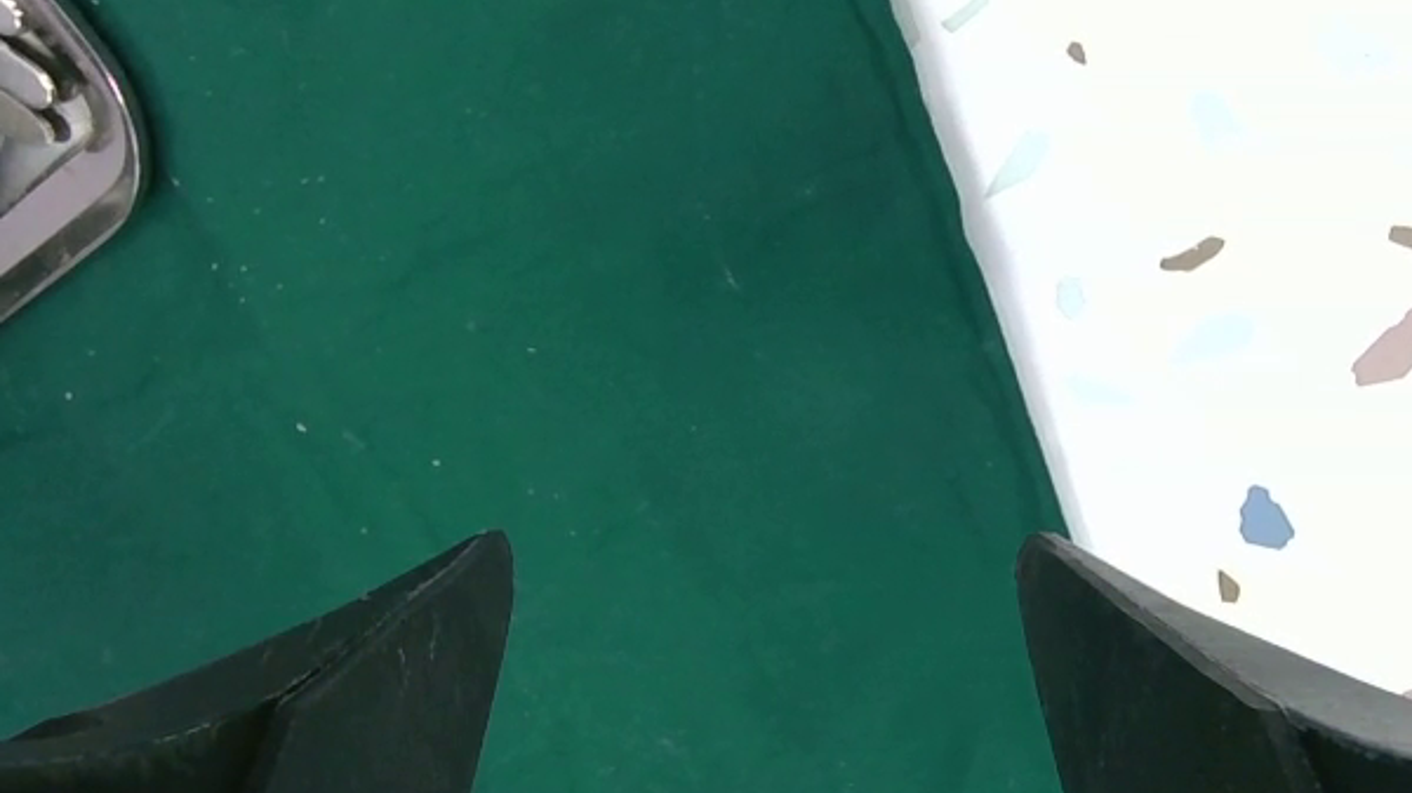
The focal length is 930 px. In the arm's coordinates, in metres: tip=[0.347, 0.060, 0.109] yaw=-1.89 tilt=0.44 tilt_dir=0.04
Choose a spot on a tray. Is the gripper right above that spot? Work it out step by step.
Tray: at (60, 170)
Going straight down, the gripper lands at: (829, 344)
Offset right in the image ≈ -0.203 m
Offset up in the image ≈ 0.039 m
Image right, in the arm's axes = (cos(yaw), sin(yaw)) = (cos(-1.89), sin(-1.89)) = (-0.314, -0.949)
Image up, in the arm's axes = (-sin(yaw), cos(yaw)) = (0.949, -0.314)
Move = offset right × image right + offset up × image up = -0.203 × (-0.314, -0.949) + 0.039 × (0.949, -0.314) = (0.101, 0.180) m
Target = tip + move = (0.347, 0.060) + (0.101, 0.180) = (0.448, 0.240) m
Distance to move = √(0.101² + 0.180²) = 0.206 m
Lined up (within 0.02 m)? 0.206 ≥ 0.02, so no
